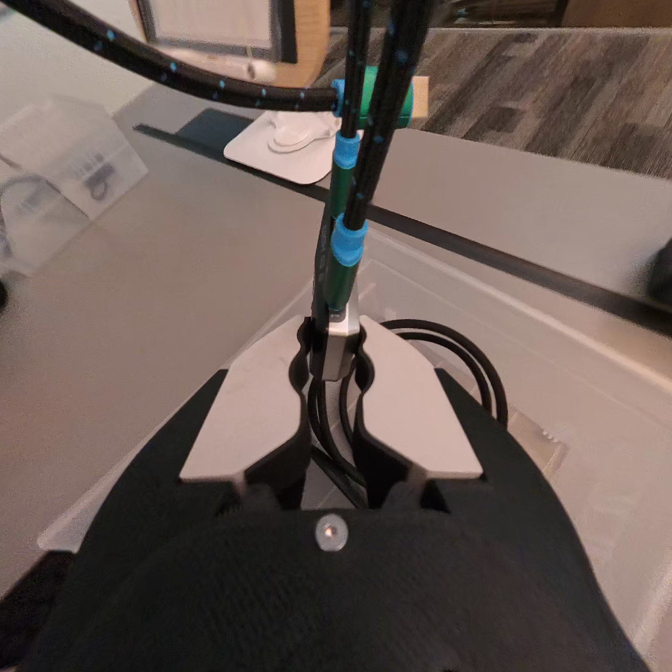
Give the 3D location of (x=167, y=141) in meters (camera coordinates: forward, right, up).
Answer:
(0.560, -0.335, 0.387)

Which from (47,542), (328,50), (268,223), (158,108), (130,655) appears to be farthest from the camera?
(328,50)

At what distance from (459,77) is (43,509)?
8.227 ft

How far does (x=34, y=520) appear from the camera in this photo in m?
0.268

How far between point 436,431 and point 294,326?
0.068m

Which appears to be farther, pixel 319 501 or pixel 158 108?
pixel 158 108

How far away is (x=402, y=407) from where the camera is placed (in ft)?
0.262

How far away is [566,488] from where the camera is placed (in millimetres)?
200

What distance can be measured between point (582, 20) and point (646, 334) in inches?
102.15

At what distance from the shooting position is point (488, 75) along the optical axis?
1.674 m

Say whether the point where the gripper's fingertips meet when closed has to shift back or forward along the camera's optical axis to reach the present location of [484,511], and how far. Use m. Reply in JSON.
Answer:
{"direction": "back", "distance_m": 0.088}

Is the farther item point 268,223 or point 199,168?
point 199,168

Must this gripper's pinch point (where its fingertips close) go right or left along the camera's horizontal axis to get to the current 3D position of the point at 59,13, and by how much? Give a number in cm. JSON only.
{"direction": "left", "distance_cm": 5.0}

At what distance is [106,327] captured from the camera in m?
0.365

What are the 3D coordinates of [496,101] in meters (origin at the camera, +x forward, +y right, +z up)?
(1.547, 0.882, 1.287)

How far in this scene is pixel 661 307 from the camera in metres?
0.240

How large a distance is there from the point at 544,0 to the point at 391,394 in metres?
2.909

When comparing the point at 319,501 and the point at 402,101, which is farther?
the point at 319,501

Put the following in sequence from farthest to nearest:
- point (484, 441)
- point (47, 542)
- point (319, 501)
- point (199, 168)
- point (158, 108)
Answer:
point (158, 108)
point (199, 168)
point (319, 501)
point (47, 542)
point (484, 441)

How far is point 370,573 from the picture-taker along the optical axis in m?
0.045

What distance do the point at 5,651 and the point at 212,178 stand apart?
0.561 meters

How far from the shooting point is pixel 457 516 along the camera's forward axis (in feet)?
0.182

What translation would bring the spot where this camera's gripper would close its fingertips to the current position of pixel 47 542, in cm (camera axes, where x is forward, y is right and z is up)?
(1.1, -15.8, -12.1)

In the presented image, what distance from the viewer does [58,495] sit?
10.82 inches

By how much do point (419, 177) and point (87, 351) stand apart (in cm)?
47.8

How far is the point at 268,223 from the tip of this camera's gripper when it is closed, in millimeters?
302

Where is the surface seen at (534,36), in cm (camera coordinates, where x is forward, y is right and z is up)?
(175.3, 123.5, 186.4)
